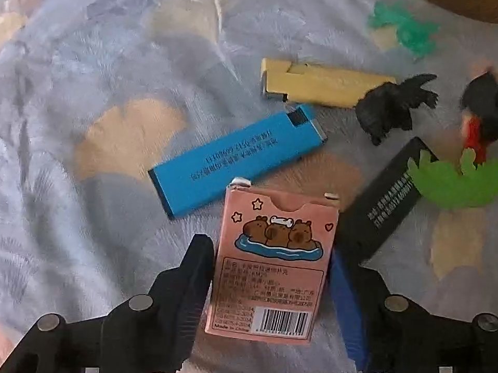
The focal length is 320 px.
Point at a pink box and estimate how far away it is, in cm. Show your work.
Position in the image: (276, 236)
Edges: (216, 257), (326, 274)
Span in pixels = √((326 - 216)² + (274 - 257)²) = 111 px
Actual span ≈ 3.9 cm
Depth = focal length × actual span / span in pixels = 320 × 3.9 / 111 = 11.2 cm
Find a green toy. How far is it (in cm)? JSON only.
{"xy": [413, 35], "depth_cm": 18.7}
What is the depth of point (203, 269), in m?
0.097
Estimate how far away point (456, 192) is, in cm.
13.3
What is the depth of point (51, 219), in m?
0.120
